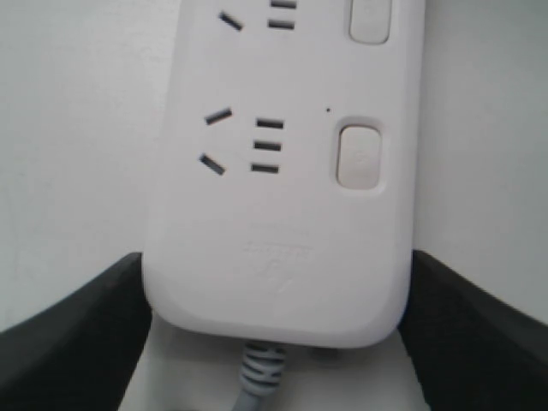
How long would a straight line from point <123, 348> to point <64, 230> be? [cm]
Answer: 7.6 centimetres
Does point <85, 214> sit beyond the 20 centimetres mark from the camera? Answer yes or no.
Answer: No
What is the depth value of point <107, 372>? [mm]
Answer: 73 millimetres
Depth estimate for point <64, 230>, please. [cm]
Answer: 14.3 centimetres
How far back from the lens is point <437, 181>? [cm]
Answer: 14.6 centimetres
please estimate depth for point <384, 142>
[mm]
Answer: 111 millimetres
